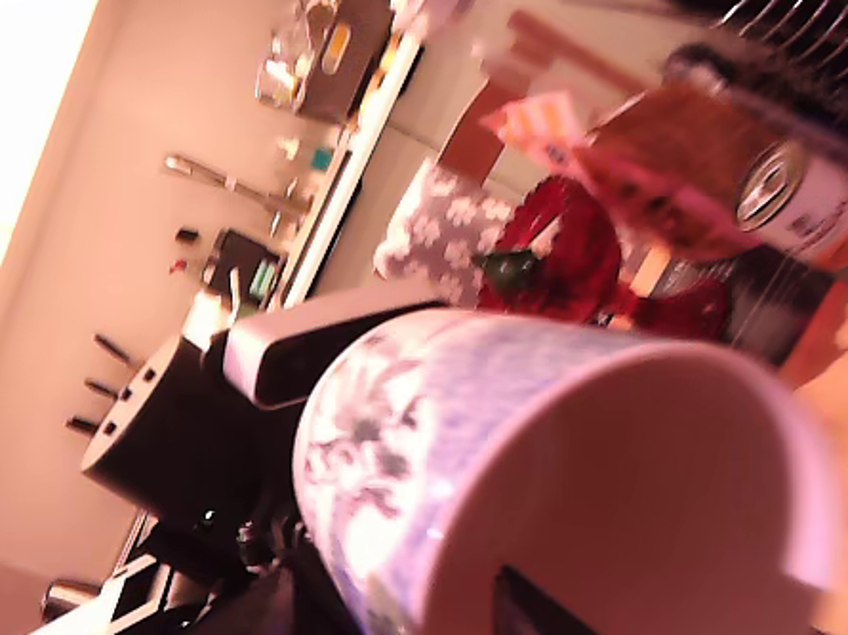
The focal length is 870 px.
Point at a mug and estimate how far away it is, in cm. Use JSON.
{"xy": [652, 477], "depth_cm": 17.9}
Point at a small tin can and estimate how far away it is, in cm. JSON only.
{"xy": [829, 220], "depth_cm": 47.0}
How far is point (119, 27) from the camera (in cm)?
211.7
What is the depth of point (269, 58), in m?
2.005
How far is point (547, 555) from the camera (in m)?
0.200
